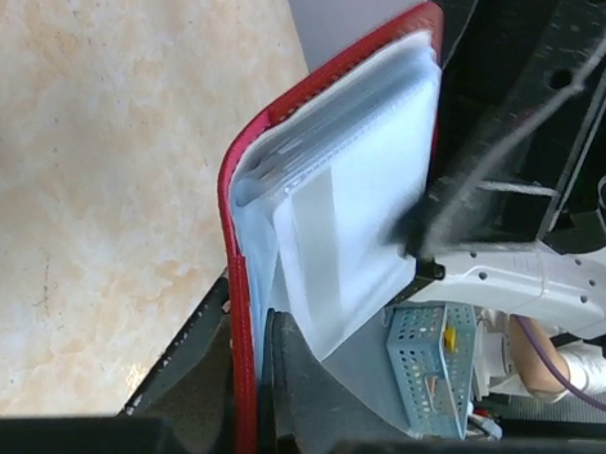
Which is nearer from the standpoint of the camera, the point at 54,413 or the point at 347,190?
the point at 347,190

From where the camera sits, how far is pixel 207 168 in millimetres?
460

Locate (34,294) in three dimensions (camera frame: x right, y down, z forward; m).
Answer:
(-0.146, 0.037, 0.289)

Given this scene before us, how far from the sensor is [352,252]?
163 millimetres

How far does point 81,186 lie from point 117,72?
9.1 centimetres

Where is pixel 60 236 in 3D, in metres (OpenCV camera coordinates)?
(-0.140, 0.005, 0.310)

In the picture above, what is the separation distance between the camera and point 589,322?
503mm

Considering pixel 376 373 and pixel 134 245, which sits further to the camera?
pixel 376 373

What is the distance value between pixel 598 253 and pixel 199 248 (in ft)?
0.958

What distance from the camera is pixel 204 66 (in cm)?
47.3

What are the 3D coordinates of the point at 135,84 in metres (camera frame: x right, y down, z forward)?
(-0.119, -0.101, 0.388)

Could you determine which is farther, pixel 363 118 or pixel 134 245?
pixel 134 245

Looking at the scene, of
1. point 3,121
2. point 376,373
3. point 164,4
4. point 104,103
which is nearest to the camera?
point 3,121

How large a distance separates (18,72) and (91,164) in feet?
0.223

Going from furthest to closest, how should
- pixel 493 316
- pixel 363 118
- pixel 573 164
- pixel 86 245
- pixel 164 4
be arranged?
pixel 493 316
pixel 164 4
pixel 86 245
pixel 573 164
pixel 363 118

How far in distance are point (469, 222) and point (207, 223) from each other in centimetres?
28.8

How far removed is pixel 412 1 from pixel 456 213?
558mm

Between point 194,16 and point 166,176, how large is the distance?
15.3 cm

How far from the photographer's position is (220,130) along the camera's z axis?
0.485 metres

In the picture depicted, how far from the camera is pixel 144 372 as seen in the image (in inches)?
14.27

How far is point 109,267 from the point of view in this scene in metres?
0.344

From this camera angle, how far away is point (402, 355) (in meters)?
0.831

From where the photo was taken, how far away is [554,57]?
199 millimetres
